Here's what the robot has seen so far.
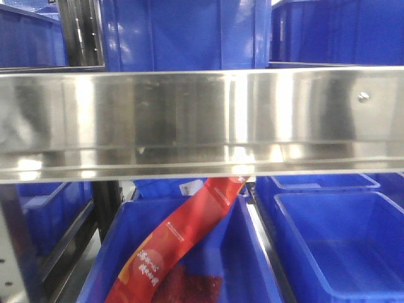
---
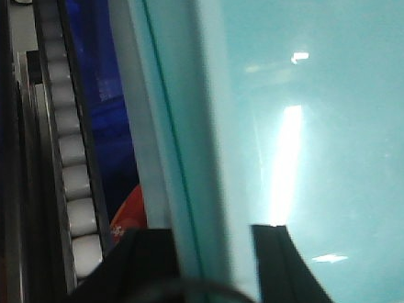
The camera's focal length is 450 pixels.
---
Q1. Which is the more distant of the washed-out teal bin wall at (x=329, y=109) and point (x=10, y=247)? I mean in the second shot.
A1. point (x=10, y=247)

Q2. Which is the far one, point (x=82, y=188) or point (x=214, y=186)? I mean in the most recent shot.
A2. point (x=82, y=188)

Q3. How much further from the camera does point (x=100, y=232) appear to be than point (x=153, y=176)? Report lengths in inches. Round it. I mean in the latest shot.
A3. 11

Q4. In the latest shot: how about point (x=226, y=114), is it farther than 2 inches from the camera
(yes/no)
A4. Yes

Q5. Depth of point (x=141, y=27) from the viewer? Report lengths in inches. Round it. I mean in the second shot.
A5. 4

